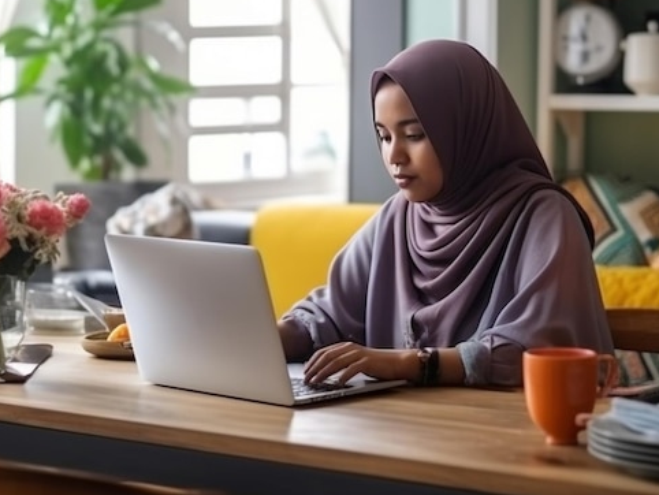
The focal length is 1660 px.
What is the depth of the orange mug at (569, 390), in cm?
193.4
